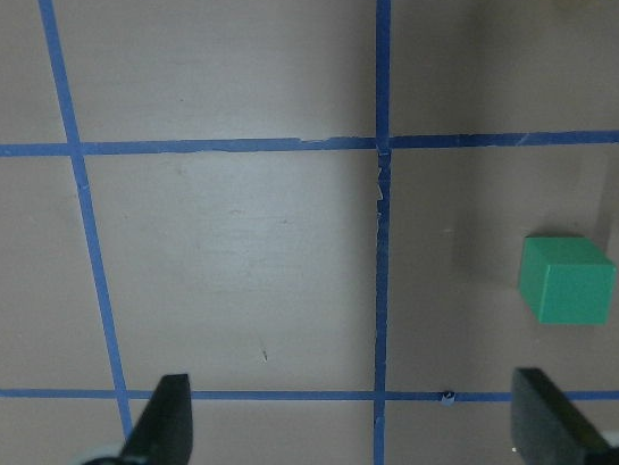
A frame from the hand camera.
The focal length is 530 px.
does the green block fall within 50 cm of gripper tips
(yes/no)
Yes
